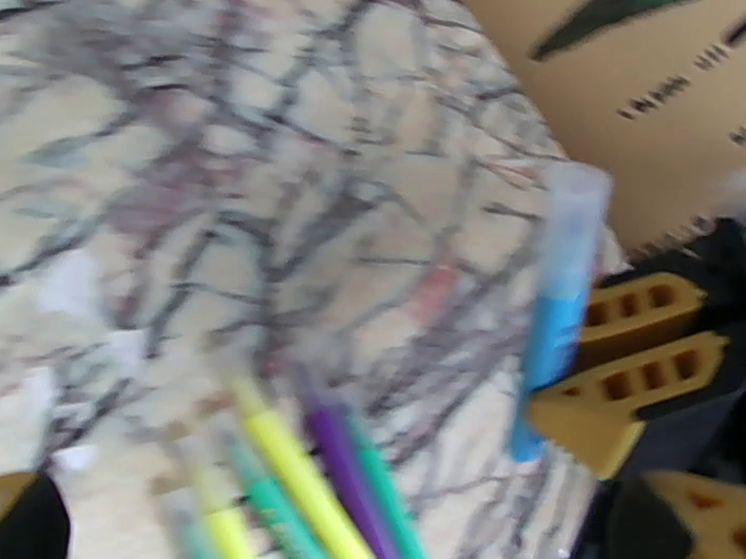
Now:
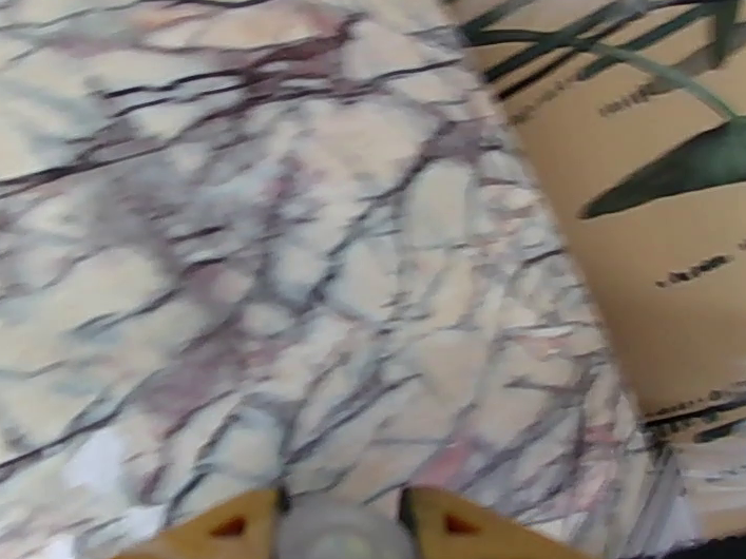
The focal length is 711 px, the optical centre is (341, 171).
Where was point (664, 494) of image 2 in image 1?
hidden
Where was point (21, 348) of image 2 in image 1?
out of view
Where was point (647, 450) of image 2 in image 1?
hidden
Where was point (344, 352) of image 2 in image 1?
[312, 172]
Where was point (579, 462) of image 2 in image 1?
hidden
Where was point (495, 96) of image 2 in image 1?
out of view
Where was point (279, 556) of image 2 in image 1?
on the gripper
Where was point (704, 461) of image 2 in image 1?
hidden
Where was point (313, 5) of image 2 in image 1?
out of view
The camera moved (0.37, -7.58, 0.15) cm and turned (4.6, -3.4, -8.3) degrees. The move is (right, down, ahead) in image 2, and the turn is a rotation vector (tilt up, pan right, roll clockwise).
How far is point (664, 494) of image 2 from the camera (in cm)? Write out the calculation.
In image 1: hidden, so can't triangulate
Estimated depth ~ 64.1 cm
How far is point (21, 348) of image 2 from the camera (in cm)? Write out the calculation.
In image 1: out of view, so can't triangulate
Estimated depth ~ 28.4 cm
